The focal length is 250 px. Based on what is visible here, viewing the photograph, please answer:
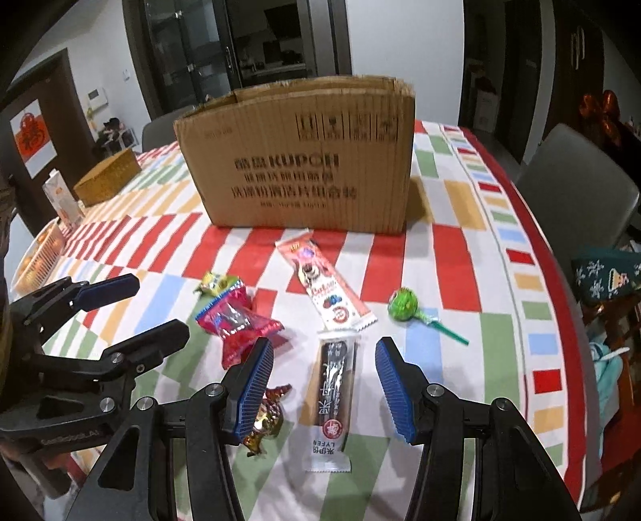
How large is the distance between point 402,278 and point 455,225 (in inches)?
4.44

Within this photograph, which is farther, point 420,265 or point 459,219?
point 459,219

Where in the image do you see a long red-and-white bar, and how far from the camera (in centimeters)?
(324, 286), 21.6 centimeters

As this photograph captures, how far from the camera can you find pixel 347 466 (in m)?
0.128

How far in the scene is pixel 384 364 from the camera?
0.106 m

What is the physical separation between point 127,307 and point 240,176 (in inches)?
8.39

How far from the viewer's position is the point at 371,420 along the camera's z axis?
0.152 metres

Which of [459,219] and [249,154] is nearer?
[249,154]

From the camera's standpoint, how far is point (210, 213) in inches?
10.94

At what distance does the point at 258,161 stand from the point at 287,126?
4.8cm

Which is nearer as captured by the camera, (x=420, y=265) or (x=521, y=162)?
(x=420, y=265)

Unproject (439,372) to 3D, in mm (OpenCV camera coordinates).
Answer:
(89, 74, 166)

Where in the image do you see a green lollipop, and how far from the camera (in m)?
[406, 306], 0.183 m

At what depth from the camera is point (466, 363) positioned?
16.6 cm

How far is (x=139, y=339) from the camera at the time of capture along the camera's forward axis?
0.315 feet

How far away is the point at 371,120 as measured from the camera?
0.525ft

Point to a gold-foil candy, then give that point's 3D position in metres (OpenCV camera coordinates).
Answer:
(266, 416), at (-0.039, 0.096, 0.147)

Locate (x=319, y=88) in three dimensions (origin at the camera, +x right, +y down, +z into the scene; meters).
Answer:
(-0.005, -0.243, 0.252)

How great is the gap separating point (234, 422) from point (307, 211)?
21.8 cm

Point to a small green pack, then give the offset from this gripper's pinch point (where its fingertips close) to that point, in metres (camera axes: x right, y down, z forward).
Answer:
(216, 282), offset (-0.107, -0.031, 0.097)

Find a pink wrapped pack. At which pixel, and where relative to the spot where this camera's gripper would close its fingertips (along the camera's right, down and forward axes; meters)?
(236, 320), offset (-0.068, -0.003, 0.051)

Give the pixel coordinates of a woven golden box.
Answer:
(106,182)

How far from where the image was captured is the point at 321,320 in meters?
0.207
